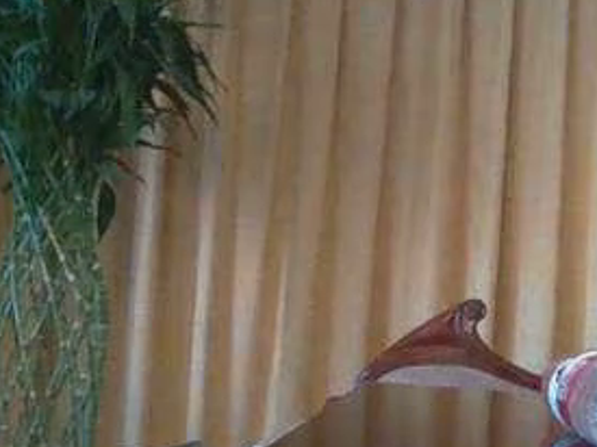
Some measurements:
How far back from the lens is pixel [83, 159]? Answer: I'd say 209cm.
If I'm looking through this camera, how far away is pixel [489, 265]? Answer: 252cm or so.
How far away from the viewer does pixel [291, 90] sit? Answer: The depth is 268cm.
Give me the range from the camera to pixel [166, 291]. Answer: 270cm.
